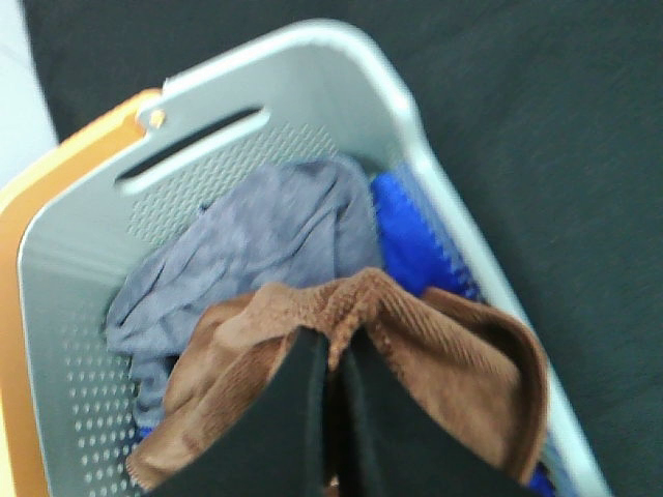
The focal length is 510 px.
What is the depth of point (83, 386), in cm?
33.9
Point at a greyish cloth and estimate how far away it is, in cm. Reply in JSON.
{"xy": [259, 239], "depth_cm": 40.8}
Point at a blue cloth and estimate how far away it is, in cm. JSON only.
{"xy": [403, 233], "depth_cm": 39.0}
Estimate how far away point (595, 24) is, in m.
0.444
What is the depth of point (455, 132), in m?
0.452
